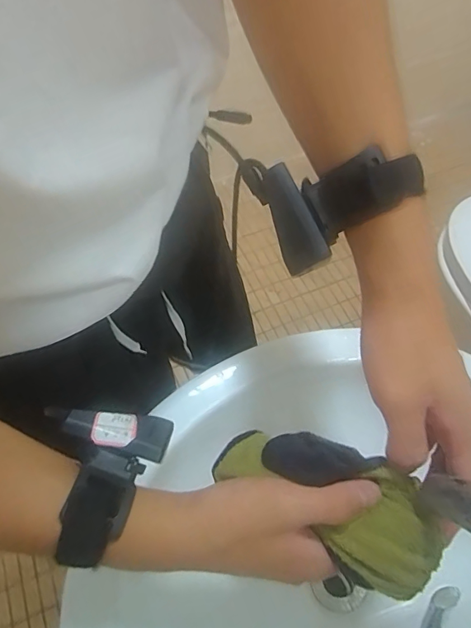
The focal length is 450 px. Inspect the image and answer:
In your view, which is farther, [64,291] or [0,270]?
[64,291]

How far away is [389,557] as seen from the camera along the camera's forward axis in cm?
25.1

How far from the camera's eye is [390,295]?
0.860ft

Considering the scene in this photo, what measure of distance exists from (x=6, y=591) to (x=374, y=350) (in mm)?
1153

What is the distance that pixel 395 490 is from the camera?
267 millimetres

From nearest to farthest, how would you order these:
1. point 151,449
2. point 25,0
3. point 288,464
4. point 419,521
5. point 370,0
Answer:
point 25,0 → point 370,0 → point 419,521 → point 151,449 → point 288,464

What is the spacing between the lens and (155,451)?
294 millimetres

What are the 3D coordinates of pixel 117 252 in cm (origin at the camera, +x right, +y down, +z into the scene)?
(-8.1, -4.2, 30.7)

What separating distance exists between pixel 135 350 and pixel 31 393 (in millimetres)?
111

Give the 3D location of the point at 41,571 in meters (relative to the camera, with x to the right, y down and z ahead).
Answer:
(-0.457, 0.604, 1.052)

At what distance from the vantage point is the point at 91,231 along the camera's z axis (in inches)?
11.32

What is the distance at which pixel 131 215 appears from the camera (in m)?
0.297

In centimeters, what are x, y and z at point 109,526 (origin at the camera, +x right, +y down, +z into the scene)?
(-7.1, 12.0, 25.2)

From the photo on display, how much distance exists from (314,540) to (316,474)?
0.044 m

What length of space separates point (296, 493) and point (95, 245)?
0.201 meters

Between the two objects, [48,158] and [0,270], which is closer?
[48,158]

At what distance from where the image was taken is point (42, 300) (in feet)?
1.013

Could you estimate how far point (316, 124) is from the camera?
0.258m

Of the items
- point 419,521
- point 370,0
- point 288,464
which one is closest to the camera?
point 370,0

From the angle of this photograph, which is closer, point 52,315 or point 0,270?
point 0,270

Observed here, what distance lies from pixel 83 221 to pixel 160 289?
207 millimetres

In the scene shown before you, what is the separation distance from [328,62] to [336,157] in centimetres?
4.9

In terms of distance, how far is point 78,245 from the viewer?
0.951ft
